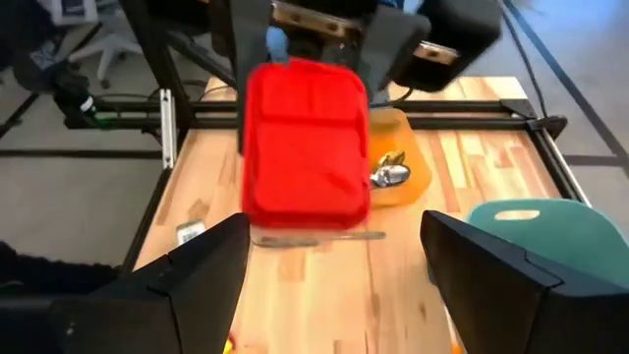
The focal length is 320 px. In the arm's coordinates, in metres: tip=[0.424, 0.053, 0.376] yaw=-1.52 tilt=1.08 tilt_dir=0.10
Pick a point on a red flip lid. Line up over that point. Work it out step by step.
Red flip lid: at (307, 113)
Spot straight below the gripper: (344, 229)
Offset right in the image ≈ -0.011 m
Offset up in the image ≈ 0.038 m
Image right, in the arm's axes = (cos(yaw), sin(yaw)) = (cos(-1.52), sin(-1.52)) = (0.051, -0.999)
Image up, in the arm's axes = (-sin(yaw), cos(yaw)) = (0.999, 0.051)
Move = offset right × image right + offset up × image up = -0.011 × (0.051, -0.999) + 0.038 × (0.999, 0.051) = (0.037, 0.013) m
New position = tip + move = (0.424, 0.053) + (0.037, 0.013) = (0.461, 0.066) m
Length of the move = √(0.037² + 0.013²) = 0.039 m
Lined up before moving (within 0.02 m)? 0.039 ≥ 0.02, so no
